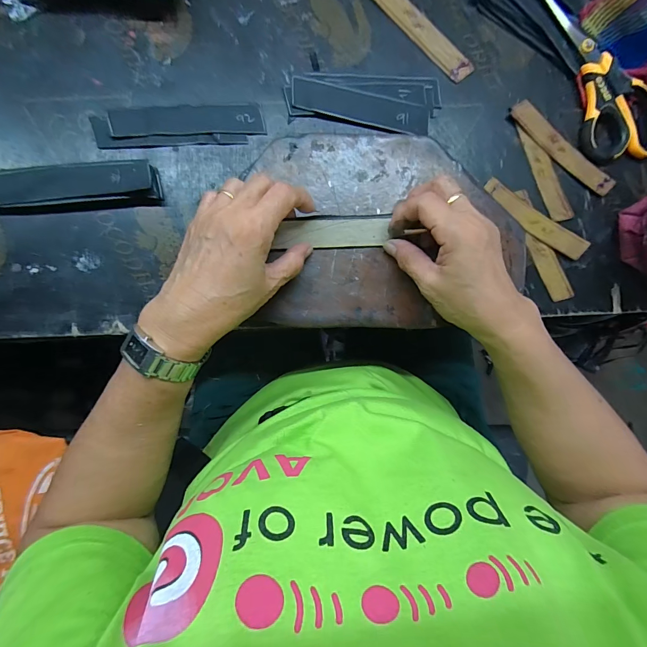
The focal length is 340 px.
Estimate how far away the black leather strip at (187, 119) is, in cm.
31.1
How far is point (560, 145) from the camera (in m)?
0.342
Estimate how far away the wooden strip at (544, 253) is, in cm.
34.6
